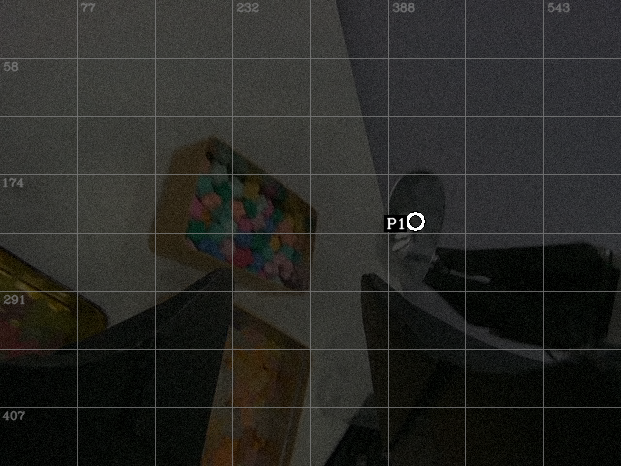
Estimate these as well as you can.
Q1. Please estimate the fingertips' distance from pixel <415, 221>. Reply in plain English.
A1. The fingertips are 125 mm from pixel <415, 221>.

